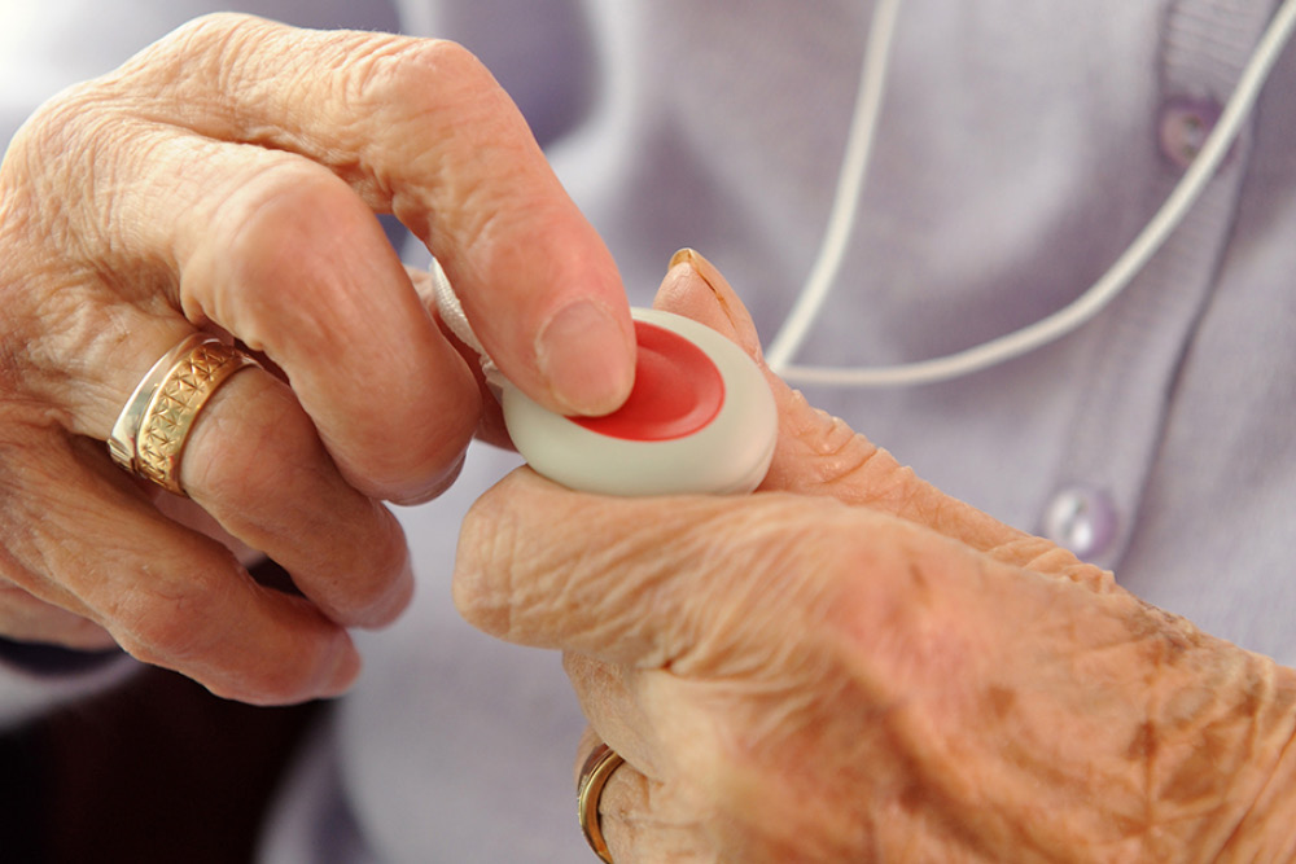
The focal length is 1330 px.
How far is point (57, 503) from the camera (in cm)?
19.7
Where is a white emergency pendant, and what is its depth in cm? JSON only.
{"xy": [657, 421], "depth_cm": 16.6}
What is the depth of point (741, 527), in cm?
15.5
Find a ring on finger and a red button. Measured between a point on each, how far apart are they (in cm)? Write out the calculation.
Ring on finger: at (171, 407), depth ≈ 17.9 cm
Red button: at (664, 390), depth ≈ 17.1 cm
Offset across the image ≈ 6.6 cm
Depth offset = 17.9 - 17.1 = 0.8 cm
Straight-line distance = √(offset across the image² + depth offset²) = √(6.6² + 0.8²) = 6.6 cm
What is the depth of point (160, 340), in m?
0.183
